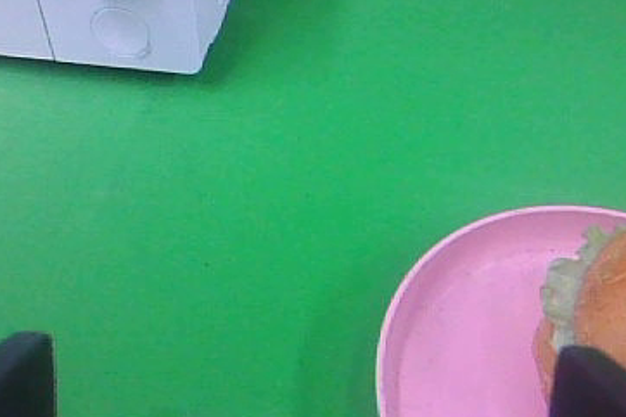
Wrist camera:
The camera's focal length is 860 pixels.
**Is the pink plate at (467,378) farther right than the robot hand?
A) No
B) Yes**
B

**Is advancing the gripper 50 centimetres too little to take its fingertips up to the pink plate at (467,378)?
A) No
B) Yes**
A

